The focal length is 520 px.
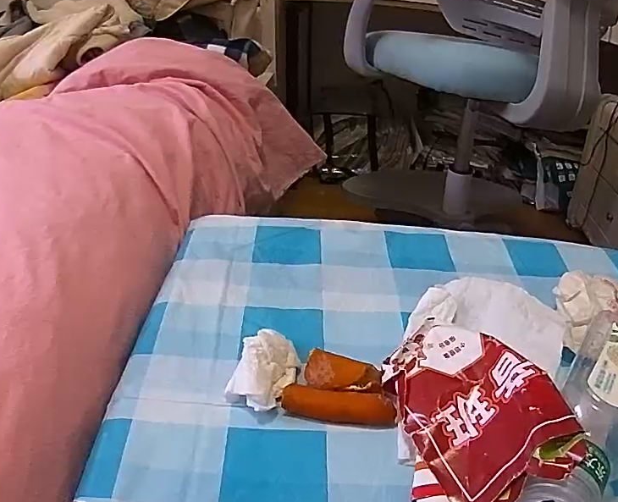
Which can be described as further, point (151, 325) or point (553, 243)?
point (553, 243)

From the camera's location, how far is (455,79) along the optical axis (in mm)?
697

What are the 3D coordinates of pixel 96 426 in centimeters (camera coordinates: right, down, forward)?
(-12.7, 9.9, 27.7)

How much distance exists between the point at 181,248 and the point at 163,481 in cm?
23.0

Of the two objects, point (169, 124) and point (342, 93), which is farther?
point (342, 93)

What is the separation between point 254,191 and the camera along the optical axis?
0.662m

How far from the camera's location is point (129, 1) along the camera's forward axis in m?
0.954

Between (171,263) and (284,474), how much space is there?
0.229 metres

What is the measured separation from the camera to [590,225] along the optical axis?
50.96 inches

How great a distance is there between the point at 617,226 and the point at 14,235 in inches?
49.66

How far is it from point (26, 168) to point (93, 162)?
0.070m

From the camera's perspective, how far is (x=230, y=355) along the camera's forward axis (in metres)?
0.328

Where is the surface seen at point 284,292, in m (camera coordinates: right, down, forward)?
(-0.018, 0.031, 0.386)

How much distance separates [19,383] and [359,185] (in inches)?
37.26

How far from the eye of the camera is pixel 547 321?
0.325m

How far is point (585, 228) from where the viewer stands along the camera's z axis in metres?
1.319

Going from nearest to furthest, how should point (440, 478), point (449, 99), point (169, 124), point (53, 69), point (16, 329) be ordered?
1. point (440, 478)
2. point (16, 329)
3. point (169, 124)
4. point (53, 69)
5. point (449, 99)

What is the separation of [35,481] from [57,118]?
462mm

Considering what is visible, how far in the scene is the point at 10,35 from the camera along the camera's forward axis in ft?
2.907

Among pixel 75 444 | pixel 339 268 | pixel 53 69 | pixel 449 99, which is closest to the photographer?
pixel 75 444

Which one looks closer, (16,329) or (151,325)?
(16,329)

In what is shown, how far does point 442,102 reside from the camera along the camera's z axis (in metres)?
1.586

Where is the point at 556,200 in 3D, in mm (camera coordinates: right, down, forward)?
(739, -181, 1452)
